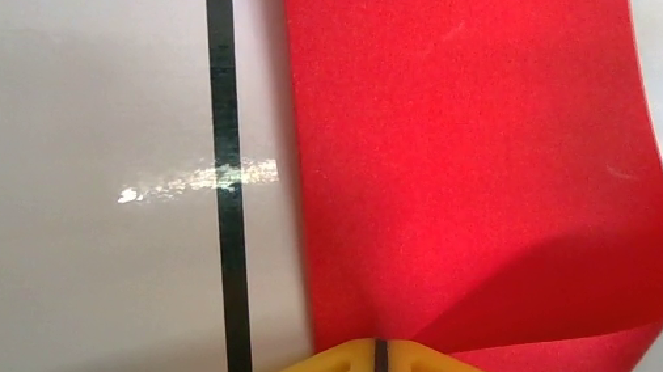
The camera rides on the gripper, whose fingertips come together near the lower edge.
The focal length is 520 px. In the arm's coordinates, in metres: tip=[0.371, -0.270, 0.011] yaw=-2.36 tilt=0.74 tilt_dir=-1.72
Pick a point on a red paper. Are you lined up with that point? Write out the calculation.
Red paper: at (488, 203)
Spot straight below the gripper: (371, 360)
Offset right in the picture ≈ 0.030 m
Offset up in the picture ≈ 0.028 m
Picture right, in the arm's axes = (cos(yaw), sin(yaw)) = (cos(-2.36), sin(-2.36)) = (-0.710, -0.704)
Picture up, in the arm's axes = (-sin(yaw), cos(yaw)) = (0.704, -0.710)
Move = offset right × picture right + offset up × picture up = 0.030 × (-0.710, -0.704) + 0.028 × (0.704, -0.710) = (-0.002, -0.041) m
New position = tip + move = (0.371, -0.270) + (-0.002, -0.041) = (0.369, -0.311) m
Length of the move = √((-0.002)² + (-0.041)²) = 0.041 m
Lined up (within 0.02 m)? 0.041 ≥ 0.02, so no
